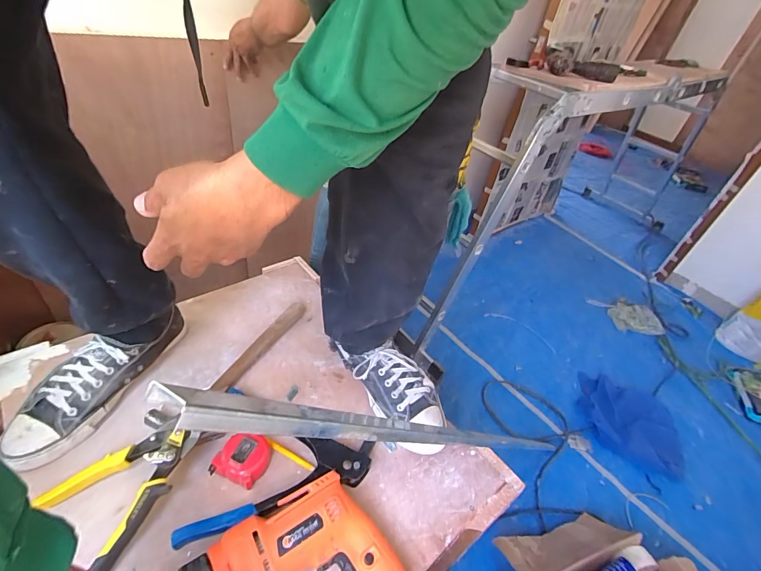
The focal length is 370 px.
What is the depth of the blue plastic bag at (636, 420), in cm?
131.9
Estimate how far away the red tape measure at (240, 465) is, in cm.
50.9
